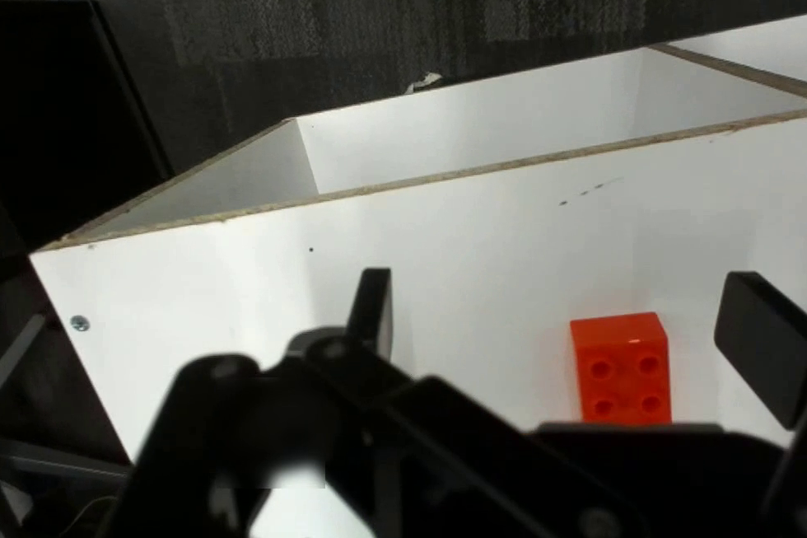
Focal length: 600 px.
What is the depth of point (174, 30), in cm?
110.0
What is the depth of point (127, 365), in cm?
25.7
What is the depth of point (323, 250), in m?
0.229
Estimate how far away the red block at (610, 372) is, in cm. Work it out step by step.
True size: about 3.2 cm
Edges: (576, 376), (668, 366)
Size in the image = sqrt((668 - 576)^2 + (376 - 366)^2) = 93 px
Distance from the camera = focal length * true size / size in the image = 600 * 3.2 / 93 = 20.6 cm
